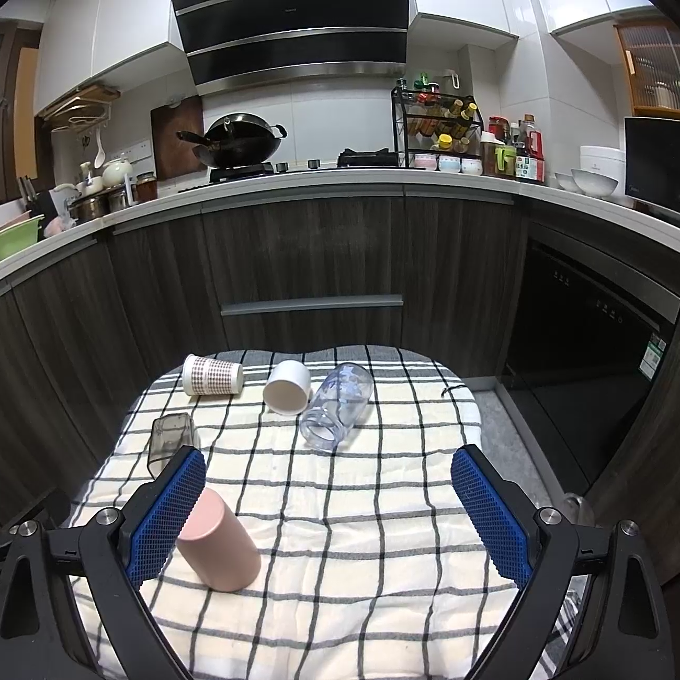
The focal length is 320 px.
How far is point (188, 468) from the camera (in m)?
0.095
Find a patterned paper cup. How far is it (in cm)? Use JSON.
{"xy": [205, 376], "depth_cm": 50.4}
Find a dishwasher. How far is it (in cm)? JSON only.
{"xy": [595, 324], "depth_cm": 55.3}
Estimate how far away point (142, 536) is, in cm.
6.3
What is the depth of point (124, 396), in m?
0.989
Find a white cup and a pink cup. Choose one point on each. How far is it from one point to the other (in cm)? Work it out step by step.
White cup: at (286, 391), depth ≈ 46.6 cm
Pink cup: at (214, 541), depth ≈ 22.0 cm
Offset in the image plane ≈ 10.7 cm
Depth offset = 46.6 - 22.0 = 24.6 cm
Distance = sqrt(offset in the image plane^2 + depth offset^2) = sqrt(10.7^2 + 24.6^2) = 26.8 cm
